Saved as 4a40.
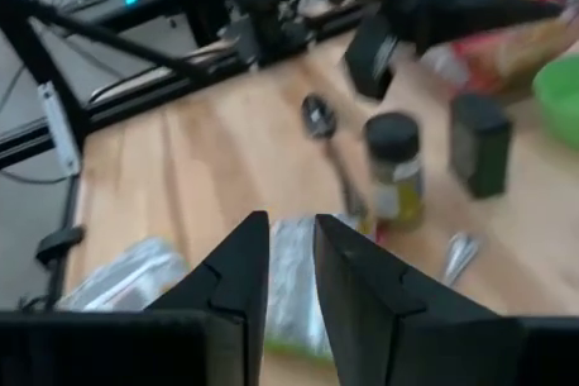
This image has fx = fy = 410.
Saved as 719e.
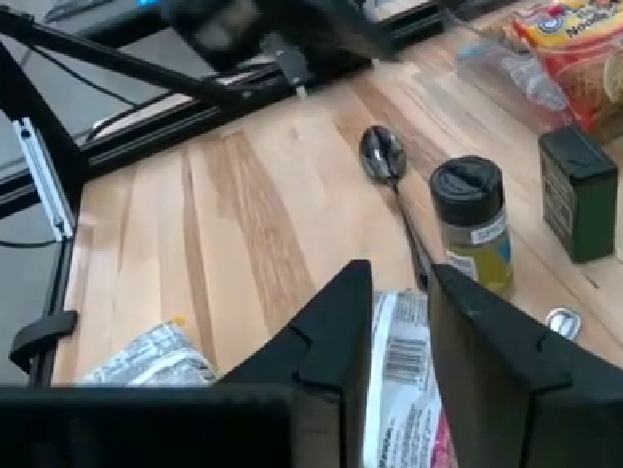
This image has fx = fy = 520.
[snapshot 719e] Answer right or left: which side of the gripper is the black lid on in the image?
Right
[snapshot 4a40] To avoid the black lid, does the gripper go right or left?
Left
